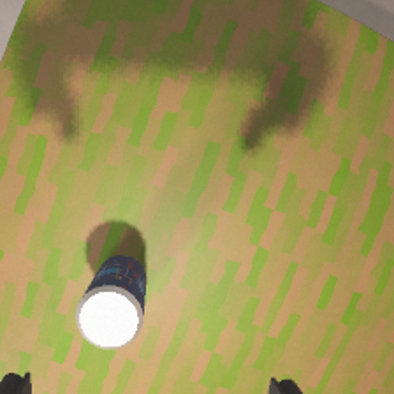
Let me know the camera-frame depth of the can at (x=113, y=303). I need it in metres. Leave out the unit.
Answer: 0.306
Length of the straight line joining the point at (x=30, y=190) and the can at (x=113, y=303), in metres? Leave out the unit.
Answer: 0.187
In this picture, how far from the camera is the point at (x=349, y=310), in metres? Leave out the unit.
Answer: 0.467
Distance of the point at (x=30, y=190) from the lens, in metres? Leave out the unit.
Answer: 0.426
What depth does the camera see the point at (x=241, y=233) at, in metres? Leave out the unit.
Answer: 0.450
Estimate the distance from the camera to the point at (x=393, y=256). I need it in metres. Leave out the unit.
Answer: 0.469
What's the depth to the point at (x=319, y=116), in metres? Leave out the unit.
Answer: 0.452
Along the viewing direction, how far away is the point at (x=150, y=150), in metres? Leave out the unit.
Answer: 0.436
